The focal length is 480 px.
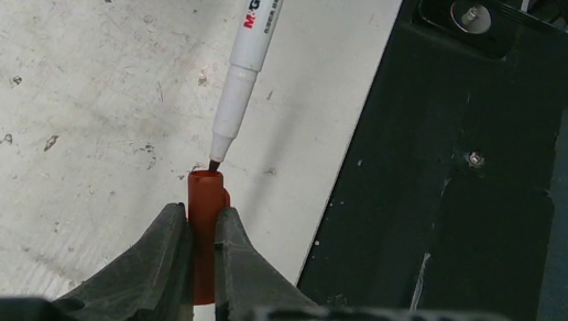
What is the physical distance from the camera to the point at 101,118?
262mm

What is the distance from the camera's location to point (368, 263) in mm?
274

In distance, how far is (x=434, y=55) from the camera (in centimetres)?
33.6

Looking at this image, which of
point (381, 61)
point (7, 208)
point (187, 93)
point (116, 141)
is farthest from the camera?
point (381, 61)

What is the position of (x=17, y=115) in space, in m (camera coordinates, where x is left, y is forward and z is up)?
(0.150, 0.250, 0.025)

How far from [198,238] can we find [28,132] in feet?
0.55

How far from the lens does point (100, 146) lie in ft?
0.84

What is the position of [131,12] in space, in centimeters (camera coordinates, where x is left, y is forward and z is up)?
(9.6, 29.0, 9.3)

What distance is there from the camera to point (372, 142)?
0.988 ft

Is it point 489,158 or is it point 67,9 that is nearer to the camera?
point 67,9

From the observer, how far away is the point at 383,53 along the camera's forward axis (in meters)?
0.33

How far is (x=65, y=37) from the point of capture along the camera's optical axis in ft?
0.89

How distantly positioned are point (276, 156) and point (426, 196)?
0.305 ft

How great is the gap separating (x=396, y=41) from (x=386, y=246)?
0.461ft

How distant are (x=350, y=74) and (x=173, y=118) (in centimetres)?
11.8

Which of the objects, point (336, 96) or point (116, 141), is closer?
point (116, 141)

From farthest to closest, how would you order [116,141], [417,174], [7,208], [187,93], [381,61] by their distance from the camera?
[381,61] > [417,174] > [187,93] > [116,141] > [7,208]

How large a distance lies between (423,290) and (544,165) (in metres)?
0.12

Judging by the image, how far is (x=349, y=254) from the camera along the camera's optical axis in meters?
0.27

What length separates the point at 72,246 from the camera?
0.23m

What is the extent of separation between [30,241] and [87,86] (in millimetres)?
94

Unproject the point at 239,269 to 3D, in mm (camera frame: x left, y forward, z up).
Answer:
(9, 92, -21)

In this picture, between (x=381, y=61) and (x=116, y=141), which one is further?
(x=381, y=61)
